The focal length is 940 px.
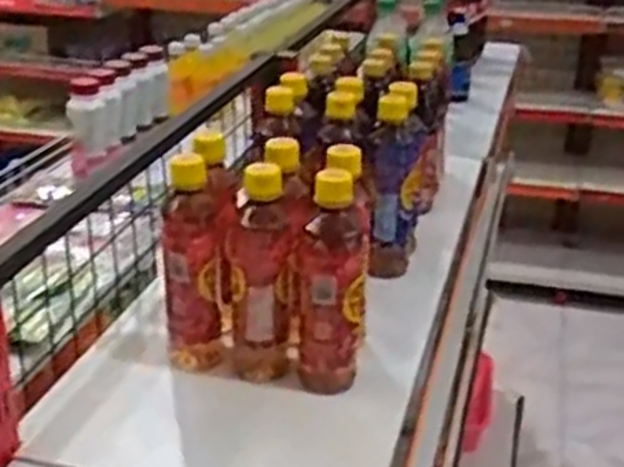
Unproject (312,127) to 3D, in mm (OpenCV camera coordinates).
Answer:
(0, -117, 1035)

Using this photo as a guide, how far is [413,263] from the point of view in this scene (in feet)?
3.452

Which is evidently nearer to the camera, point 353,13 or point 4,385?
point 4,385

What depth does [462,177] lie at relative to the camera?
1.310 meters

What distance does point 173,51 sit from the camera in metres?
1.535

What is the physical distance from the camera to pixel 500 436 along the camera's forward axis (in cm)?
218.8

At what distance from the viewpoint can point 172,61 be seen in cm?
155.7

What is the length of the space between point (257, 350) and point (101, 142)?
1.792 ft

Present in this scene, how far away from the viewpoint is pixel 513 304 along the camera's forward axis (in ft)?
9.407

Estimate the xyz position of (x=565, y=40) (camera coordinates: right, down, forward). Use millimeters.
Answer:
(694, -528, 2634)

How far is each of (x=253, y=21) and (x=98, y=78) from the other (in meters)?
0.470

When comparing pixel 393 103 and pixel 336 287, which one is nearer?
pixel 336 287

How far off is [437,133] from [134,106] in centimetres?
44.2

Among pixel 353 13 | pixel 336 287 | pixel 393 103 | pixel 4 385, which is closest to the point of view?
pixel 4 385

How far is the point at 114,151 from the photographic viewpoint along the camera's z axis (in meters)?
1.307

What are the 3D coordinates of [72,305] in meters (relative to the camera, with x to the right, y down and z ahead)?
(-0.235, 0.071, 0.908)

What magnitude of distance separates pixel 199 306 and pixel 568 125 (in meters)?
2.170

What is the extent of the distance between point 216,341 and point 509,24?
2164mm

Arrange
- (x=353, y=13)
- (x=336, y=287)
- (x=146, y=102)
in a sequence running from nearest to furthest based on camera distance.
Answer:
(x=336, y=287) < (x=146, y=102) < (x=353, y=13)

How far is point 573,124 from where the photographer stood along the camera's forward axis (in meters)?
2.868

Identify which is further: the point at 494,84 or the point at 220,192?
the point at 494,84

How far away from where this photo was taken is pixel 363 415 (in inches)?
33.13

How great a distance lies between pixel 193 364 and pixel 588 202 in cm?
221.7
